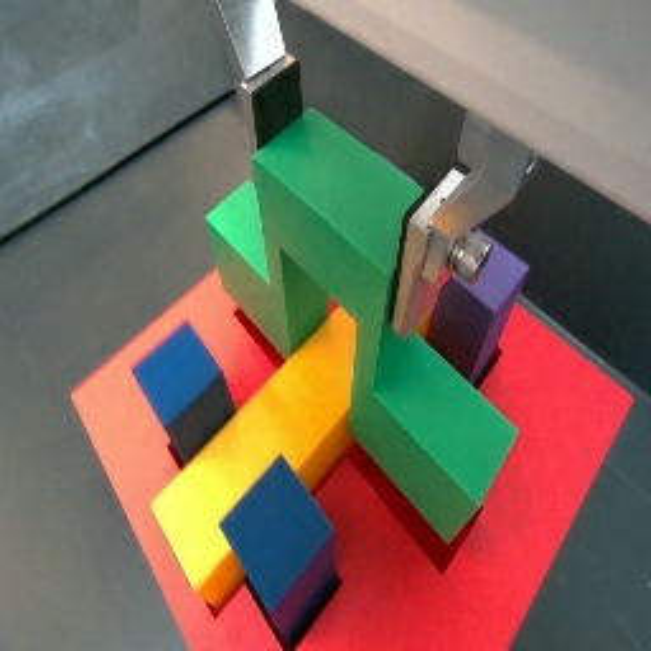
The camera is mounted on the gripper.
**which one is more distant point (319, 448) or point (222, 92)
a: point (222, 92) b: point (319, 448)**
a: point (222, 92)

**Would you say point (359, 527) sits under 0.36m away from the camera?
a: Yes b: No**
a: Yes

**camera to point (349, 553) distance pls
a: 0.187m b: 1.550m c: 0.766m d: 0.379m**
a: 0.187m

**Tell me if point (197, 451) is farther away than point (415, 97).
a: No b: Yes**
a: No

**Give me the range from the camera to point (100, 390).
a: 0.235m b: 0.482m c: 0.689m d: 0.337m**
a: 0.235m

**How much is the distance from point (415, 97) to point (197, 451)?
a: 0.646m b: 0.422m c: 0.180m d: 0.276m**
d: 0.276m

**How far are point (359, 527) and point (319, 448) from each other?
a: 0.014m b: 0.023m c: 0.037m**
c: 0.037m

